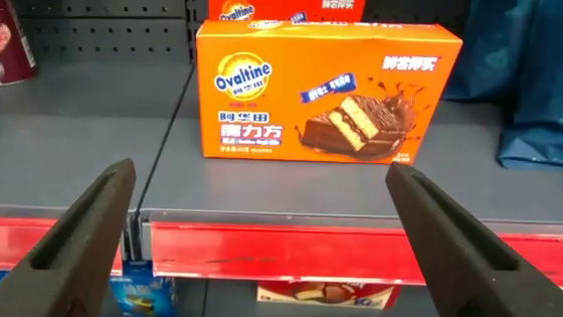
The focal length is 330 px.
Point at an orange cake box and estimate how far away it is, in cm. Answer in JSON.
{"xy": [320, 91], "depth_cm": 24.7}
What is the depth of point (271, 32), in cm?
23.1
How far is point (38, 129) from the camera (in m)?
0.325
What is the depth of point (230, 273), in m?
0.244
